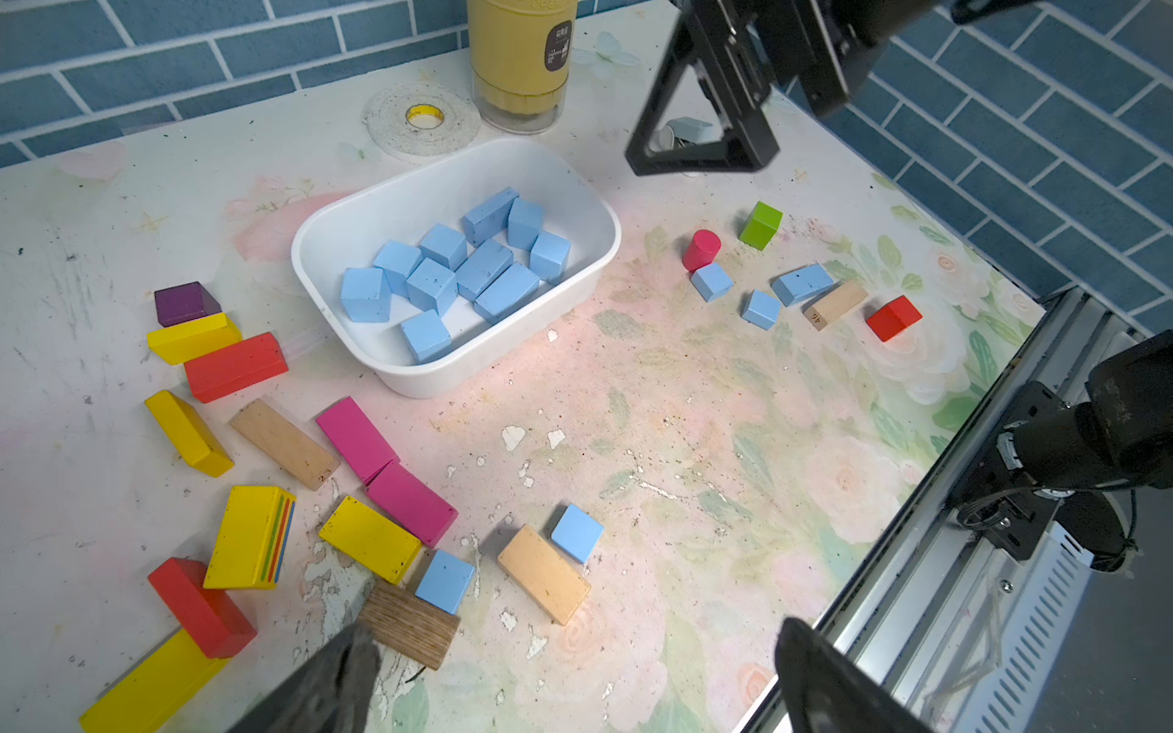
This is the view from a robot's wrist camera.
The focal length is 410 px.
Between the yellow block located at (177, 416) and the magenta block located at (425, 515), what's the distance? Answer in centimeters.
17.7 centimeters
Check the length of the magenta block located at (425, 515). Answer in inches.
2.4 inches
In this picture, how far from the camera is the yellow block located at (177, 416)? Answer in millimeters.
276 millimeters
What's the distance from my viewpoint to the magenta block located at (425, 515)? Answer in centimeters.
28.5 centimeters
